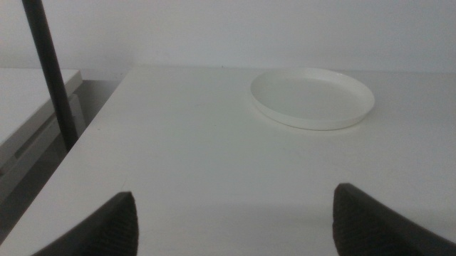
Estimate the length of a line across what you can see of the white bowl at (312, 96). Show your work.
Actual size ≈ 18.1 cm
Edges: (251, 91), (372, 106)
Size in the image = √((372 − 251)² + (106 − 91)²) = 122 px
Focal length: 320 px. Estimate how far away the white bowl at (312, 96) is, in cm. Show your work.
Depth = focal length × actual size / size in the image = 320 × 18.1 / 122 = 47.5 cm
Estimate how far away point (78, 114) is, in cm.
62.9
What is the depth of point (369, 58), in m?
0.602
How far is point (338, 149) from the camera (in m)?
0.400
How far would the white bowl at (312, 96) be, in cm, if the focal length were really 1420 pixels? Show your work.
Depth = focal length × actual size / size in the image = 1420 × 18.1 / 122 = 210.7 cm
